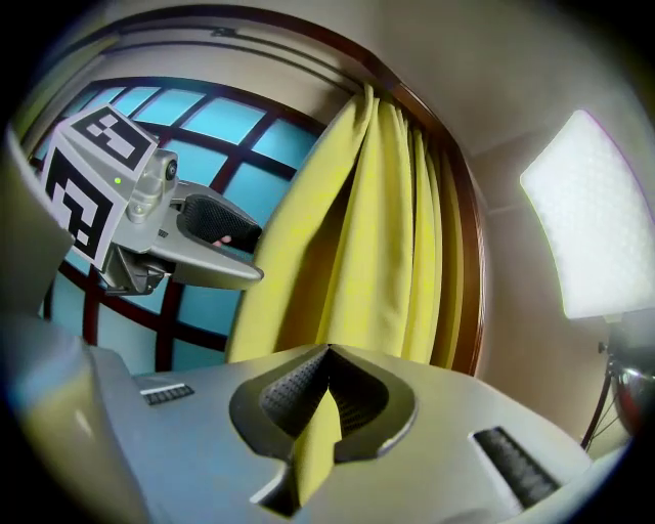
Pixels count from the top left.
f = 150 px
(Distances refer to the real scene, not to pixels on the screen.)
Determine the distance from the point at (241, 188) to the point at (276, 153). Tell me briefly. Straight line: 0.178 m.
Let me know the depth of the point at (203, 358). Answer in a sentence. Its depth is about 0.285 m.
In the actual world, the point at (211, 312) is how far from the point at (203, 358)? Answer in a sentence. It's about 0.126 m.
